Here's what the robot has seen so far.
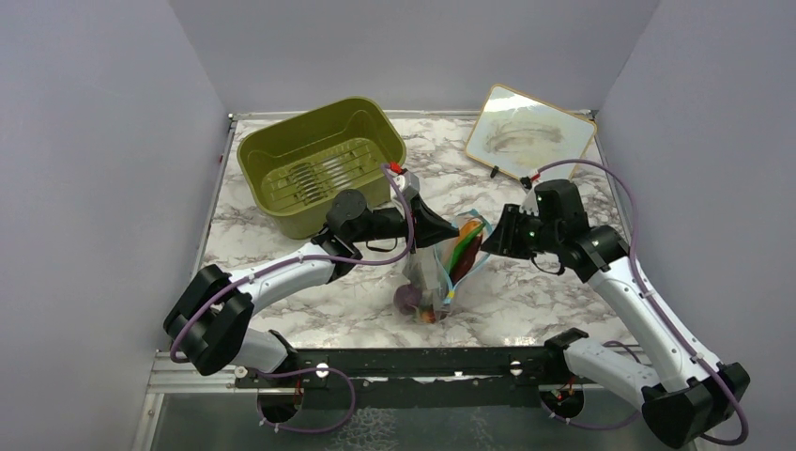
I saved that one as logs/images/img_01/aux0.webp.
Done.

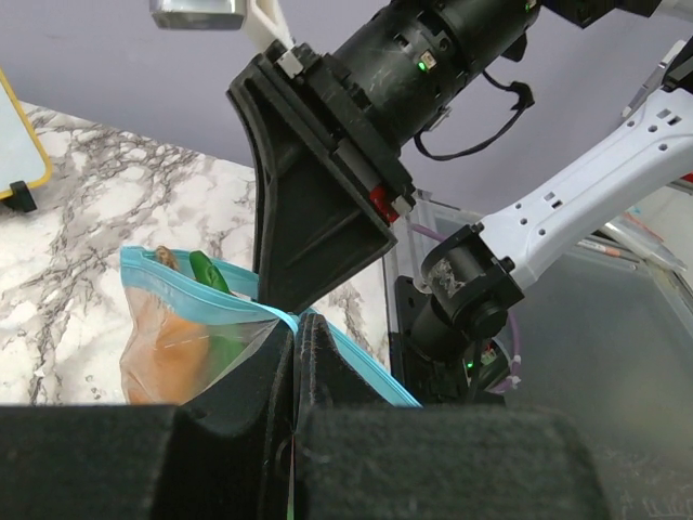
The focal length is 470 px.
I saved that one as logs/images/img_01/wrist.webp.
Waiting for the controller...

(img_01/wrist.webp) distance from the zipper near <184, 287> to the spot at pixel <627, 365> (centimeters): 63.8
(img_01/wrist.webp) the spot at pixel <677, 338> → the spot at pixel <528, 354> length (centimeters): 31.2
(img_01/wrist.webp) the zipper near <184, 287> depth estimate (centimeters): 17.4
